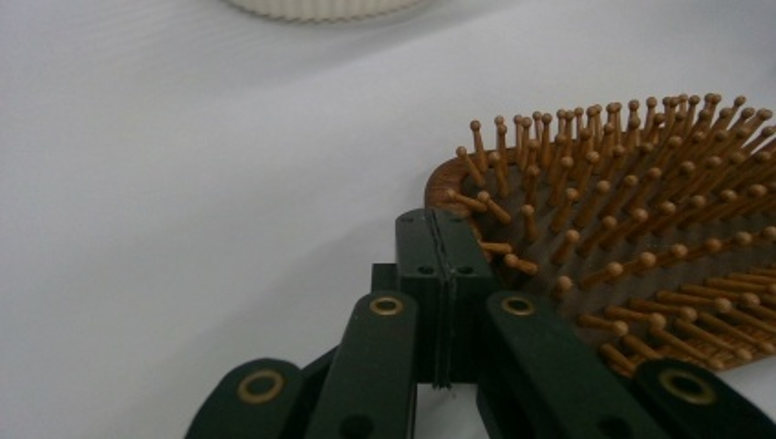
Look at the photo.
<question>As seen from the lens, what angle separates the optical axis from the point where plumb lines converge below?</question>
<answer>36°.</answer>
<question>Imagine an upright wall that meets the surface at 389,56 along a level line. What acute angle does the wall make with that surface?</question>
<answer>90°.</answer>
